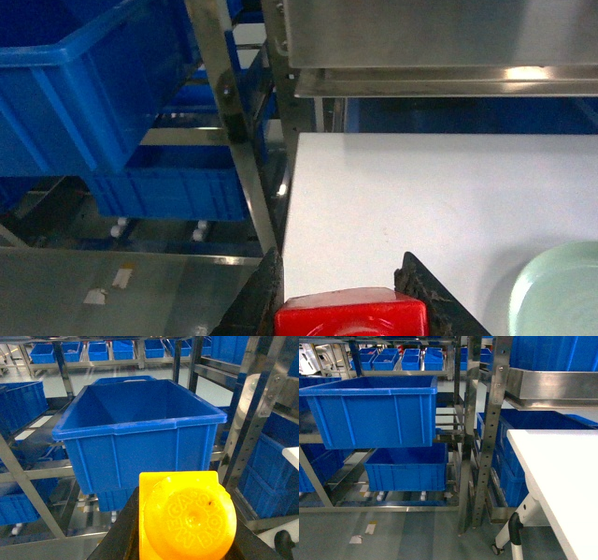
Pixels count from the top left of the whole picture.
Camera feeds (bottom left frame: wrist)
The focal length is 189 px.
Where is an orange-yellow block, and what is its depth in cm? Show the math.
Location: (186, 516)
Edges: (139, 515), (236, 515)
Span in pixels = 236 - 139 = 97 px
Real span ≈ 3.4 cm
Depth = focal length × real span / span in pixels = 189 × 3.4 / 97 = 6.6 cm
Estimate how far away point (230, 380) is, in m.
0.762
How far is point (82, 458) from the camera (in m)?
0.383
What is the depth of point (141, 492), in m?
0.075
